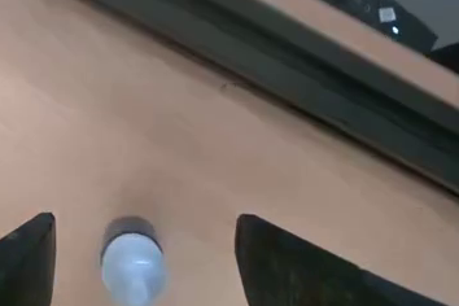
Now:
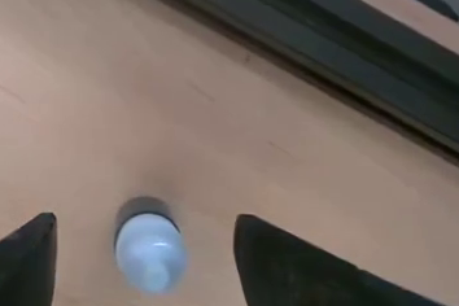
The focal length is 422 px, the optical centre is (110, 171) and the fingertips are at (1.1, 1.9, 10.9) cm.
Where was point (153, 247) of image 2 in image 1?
[136, 264]
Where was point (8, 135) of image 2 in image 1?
[0, 159]
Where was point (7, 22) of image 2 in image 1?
[1, 55]
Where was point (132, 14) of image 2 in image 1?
[119, 49]
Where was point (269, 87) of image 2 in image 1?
[246, 114]
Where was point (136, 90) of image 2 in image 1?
[122, 117]
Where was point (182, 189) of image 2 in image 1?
[165, 210]
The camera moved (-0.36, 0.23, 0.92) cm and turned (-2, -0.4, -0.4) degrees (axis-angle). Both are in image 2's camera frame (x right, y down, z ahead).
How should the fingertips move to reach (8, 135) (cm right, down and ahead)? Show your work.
Match in image 1: (0, 159)
Lens distortion: small, but the shift is too small to rely on once the turn is undone
Estimated depth ~ 13.5 cm
Right of the camera = (x - centre x) * depth / focal length = (8 - 110) * 13.5 / 422 = -3.3 cm
Down from the camera = (y - centre y) * depth / focal length = (135 - 171) * 13.5 / 422 = -1.2 cm
Offset = (right, down, depth) - fingertips = (-3.3, -1.2, 13.5) - (1.1, 1.9, 10.9) = (-4.4, -3.1, 2.6) cm
Between the fingers? no
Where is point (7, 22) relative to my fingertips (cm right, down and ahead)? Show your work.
Match in image 1: (1, 55)
Lens distortion: small
With the camera's turn undone = (1, 55) rotated by (2, 0.4, 0.4) degrees = (4, 38)
Parallax in y = 38 - 22 = 16 px
Pixels from centre = 38 - 171 = -133 px
Depth = (focal length * move down - pixels from centre * move ahead) / parallax = (422 * 0.23 - (-133) * 0.92) / 16 = (97.06 - (-122.36)) / 16 = 219.42 / 16 = 13.7 cm
Right of the camera = (x - centre x) * depth / focal length = (7 - 110) * 13.7 / 422 = -3.3 cm
Down from the camera = (y - centre y) * depth / focal length = (22 - 171) * 13.7 / 422 = -4.8 cm
Offset = (right, down, depth) - fingertips = (-3.3, -4.8, 13.7) - (1.1, 1.9, 10.9) = (-4.4, -6.7, 2.8) cm
Between the fingers? no
